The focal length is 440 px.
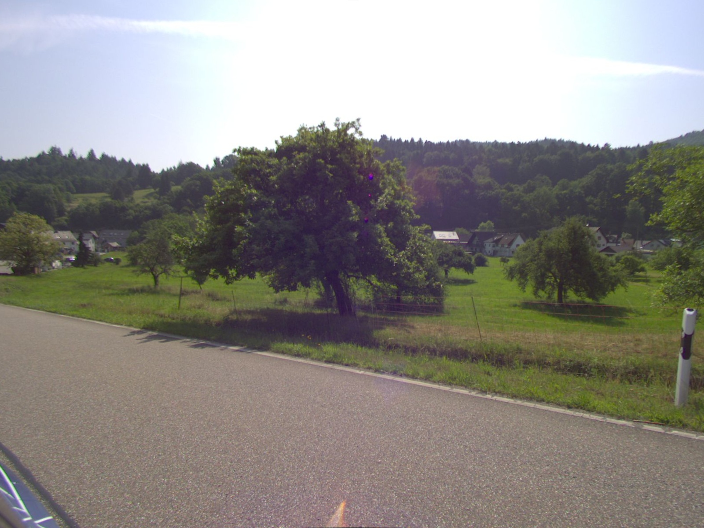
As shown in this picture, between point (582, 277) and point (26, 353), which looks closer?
point (26, 353)

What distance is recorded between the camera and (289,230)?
10.7 m

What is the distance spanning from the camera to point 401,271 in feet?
39.7

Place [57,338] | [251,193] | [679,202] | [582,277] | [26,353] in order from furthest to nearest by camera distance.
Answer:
[582,277], [679,202], [251,193], [57,338], [26,353]

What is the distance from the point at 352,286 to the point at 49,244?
84352 millimetres

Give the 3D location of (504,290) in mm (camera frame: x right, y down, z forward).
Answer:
(22098, 3694, 63333)

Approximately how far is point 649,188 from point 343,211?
673 inches

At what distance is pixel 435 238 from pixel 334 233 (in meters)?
3.76

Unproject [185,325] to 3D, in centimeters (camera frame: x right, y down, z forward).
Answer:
(-435, 157, 1150)

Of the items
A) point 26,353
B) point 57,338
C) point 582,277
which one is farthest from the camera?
point 582,277

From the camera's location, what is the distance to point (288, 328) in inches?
435

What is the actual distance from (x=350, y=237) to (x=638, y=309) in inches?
1905

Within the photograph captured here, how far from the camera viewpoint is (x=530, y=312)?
45579 millimetres

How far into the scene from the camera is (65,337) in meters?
9.89

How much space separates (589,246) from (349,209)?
41.9 meters

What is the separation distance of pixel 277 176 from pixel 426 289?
586 cm

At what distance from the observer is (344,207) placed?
11604 millimetres

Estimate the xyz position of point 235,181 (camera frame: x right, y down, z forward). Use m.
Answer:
(-3.76, -2.62, 14.23)

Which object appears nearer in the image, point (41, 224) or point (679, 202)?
point (679, 202)

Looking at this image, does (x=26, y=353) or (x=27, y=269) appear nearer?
(x=26, y=353)

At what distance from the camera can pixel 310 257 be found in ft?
37.5

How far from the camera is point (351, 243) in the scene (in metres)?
10.4

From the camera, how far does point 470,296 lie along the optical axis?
189 feet
